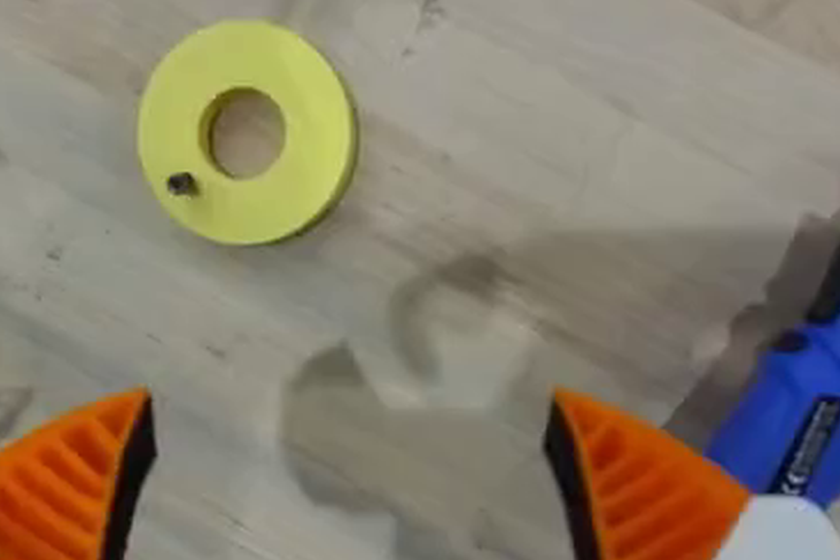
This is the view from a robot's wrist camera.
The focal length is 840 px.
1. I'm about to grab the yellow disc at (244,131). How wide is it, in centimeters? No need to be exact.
9 centimeters
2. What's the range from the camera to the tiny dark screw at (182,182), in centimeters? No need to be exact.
34 centimeters
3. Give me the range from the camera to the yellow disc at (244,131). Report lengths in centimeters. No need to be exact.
35 centimeters
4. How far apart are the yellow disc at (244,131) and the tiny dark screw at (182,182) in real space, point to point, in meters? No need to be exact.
0.04 meters
